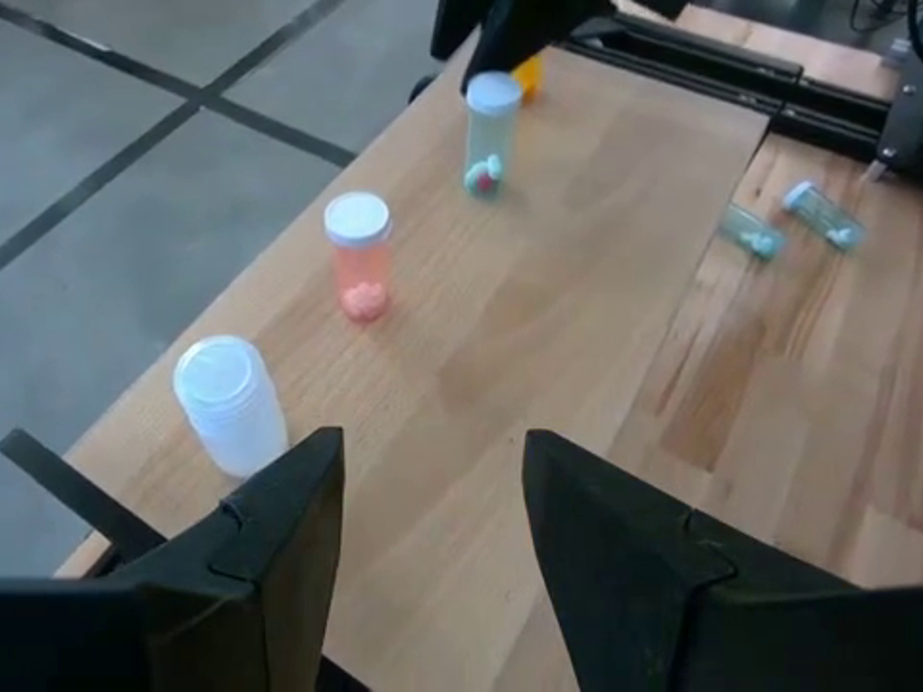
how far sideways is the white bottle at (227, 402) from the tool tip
Left: 6.6 cm
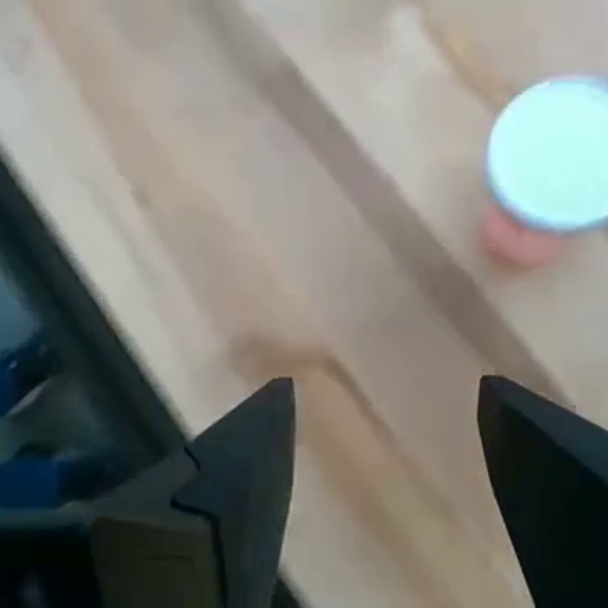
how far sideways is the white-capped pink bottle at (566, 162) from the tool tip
Right: 2.6 cm
